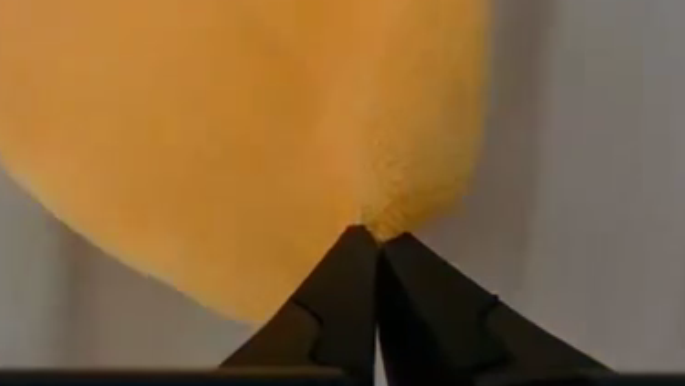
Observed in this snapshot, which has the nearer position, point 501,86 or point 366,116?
point 366,116

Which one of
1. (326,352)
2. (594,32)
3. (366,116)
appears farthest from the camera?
(594,32)

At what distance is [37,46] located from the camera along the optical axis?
0.16 meters

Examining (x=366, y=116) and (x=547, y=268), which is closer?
(x=366, y=116)

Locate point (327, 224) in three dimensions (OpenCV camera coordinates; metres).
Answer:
(-0.003, 0.007, 0.137)

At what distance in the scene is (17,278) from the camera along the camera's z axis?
0.603 feet

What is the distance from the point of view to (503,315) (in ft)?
0.24

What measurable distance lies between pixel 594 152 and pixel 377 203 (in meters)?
0.08

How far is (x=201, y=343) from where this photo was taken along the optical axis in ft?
0.60

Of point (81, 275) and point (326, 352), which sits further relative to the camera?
point (81, 275)

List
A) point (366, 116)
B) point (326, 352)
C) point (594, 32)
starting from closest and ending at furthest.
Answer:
point (326, 352) < point (366, 116) < point (594, 32)

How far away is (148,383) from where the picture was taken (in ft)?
0.12

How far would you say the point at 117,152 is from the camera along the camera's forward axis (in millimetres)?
154

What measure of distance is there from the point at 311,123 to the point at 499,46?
0.07 metres

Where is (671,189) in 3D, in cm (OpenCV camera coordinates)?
(9.5, -0.1, 17.4)

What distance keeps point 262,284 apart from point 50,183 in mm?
64

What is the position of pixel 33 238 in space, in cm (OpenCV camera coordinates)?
(-9.6, 1.4, 18.2)

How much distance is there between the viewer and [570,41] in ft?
0.56

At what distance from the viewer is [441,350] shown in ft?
0.22

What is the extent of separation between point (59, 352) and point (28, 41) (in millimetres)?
96

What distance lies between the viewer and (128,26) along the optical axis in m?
0.15
